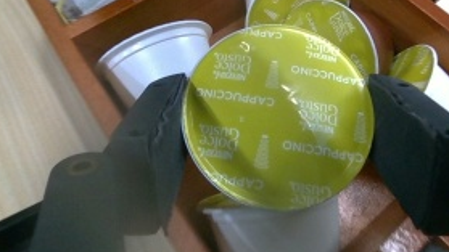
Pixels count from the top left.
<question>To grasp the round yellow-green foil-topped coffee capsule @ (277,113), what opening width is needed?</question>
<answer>4.8 cm.</answer>
